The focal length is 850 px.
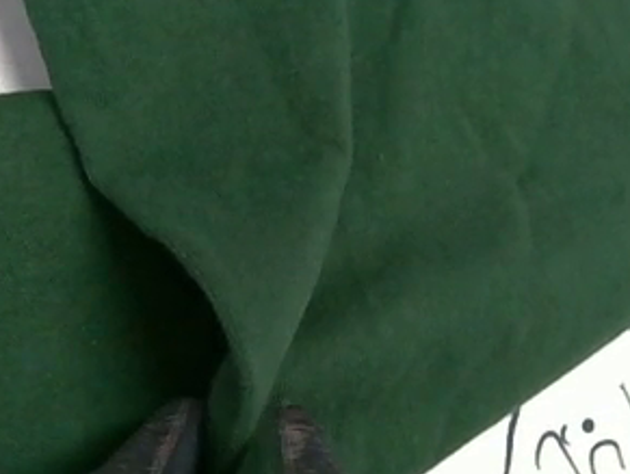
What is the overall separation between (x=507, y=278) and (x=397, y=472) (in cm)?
5.4

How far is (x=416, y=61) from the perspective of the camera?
0.21 m

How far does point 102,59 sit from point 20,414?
0.07 metres

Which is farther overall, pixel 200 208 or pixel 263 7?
pixel 263 7

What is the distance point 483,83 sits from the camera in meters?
0.22

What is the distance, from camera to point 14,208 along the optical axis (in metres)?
0.16

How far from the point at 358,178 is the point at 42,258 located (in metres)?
0.07

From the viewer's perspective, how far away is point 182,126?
172mm

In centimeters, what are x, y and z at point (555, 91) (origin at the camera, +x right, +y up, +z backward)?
(6.4, 3.8, -23.6)

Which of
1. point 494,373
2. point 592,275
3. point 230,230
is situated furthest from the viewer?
point 592,275

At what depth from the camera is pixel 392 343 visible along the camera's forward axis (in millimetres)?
178

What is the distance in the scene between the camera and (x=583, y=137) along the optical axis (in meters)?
0.24

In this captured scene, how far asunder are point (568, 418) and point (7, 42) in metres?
0.18

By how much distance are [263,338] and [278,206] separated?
0.03 m

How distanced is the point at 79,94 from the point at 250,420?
7.2cm

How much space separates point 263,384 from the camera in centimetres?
14.1

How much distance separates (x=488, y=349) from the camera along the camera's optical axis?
19.9 centimetres

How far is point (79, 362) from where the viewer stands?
0.16m

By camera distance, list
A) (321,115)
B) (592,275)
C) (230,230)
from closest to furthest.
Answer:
(230,230), (321,115), (592,275)

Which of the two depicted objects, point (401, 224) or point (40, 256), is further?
point (401, 224)

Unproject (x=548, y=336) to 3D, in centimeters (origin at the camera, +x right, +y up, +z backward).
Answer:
(5.8, -2.5, -21.4)

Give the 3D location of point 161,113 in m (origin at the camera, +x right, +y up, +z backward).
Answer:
(-0.031, 0.024, -0.171)

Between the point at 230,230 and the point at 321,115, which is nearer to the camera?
the point at 230,230
